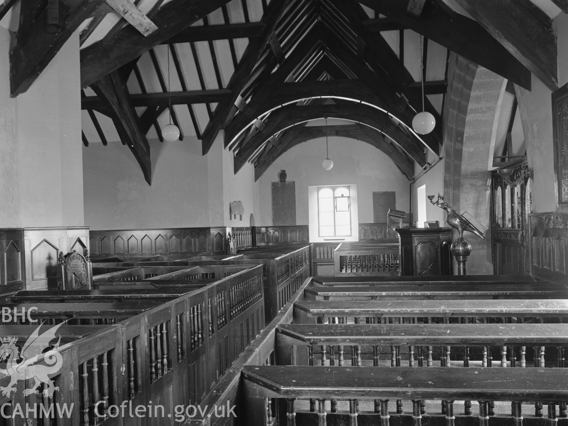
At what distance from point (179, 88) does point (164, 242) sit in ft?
11.6

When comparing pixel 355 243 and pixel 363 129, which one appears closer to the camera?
pixel 355 243

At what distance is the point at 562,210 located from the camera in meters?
3.85

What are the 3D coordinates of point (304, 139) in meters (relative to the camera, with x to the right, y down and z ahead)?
(0.65, -2.38, 15.39)

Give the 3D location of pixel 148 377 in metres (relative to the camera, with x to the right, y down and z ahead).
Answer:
(-0.78, 0.94, 2.70)

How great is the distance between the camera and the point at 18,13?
14.8ft

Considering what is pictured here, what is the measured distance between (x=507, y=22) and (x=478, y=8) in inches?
10.7

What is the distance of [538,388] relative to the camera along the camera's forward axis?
4.42 feet

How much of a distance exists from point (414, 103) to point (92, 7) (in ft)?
19.2

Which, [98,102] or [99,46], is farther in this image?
[98,102]

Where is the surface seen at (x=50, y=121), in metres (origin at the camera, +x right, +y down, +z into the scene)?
(-2.49, -0.98, 5.04)

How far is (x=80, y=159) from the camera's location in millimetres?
5550

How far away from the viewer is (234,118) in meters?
10.8

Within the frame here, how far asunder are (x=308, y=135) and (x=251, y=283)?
1035 cm

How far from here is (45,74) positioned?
4978 mm

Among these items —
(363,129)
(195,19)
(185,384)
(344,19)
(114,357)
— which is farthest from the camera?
(363,129)

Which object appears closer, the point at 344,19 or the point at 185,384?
the point at 185,384

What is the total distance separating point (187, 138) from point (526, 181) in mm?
7238

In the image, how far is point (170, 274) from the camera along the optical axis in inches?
209

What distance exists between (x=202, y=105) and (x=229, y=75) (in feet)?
3.79

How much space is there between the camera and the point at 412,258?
662cm

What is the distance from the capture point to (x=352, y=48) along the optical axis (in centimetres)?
990

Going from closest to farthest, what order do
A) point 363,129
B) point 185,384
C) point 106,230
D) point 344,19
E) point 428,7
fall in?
point 185,384 → point 428,7 → point 344,19 → point 106,230 → point 363,129
